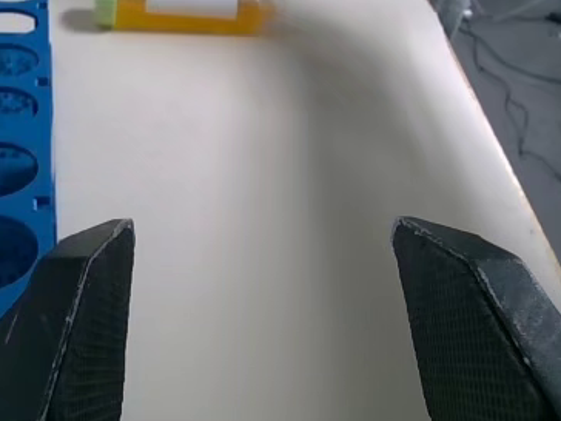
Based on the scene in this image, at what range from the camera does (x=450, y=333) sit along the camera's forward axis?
0.271 ft

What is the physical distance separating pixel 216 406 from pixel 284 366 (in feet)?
0.091

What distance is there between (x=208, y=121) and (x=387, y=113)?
0.106 meters

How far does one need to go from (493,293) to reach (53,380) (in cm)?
5.0

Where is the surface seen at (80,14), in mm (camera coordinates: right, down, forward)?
(-126, -124, 369)

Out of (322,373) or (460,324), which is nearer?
(460,324)

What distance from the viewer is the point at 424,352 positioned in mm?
95

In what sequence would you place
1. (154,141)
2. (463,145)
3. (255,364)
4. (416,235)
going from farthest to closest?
1. (463,145)
2. (154,141)
3. (255,364)
4. (416,235)

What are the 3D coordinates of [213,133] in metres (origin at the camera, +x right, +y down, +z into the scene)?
(-0.033, -0.038, 0.296)

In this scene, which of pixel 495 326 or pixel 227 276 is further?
pixel 227 276

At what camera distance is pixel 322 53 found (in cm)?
39.3

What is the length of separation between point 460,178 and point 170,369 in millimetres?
186

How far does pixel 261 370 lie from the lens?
0.197 meters

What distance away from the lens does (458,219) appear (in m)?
0.286

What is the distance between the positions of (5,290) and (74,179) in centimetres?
11.1

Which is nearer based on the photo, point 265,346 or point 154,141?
point 265,346

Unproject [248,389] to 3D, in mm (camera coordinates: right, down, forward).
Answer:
(-10, 55, 191)

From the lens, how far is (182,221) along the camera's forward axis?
24.2cm

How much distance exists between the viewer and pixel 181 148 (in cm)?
28.0

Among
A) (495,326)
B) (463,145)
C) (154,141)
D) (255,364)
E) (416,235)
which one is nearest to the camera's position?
(495,326)

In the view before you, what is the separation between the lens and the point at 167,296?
21.1 centimetres

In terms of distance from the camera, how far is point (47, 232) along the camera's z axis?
0.160 meters

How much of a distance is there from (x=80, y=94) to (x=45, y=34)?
0.176 feet
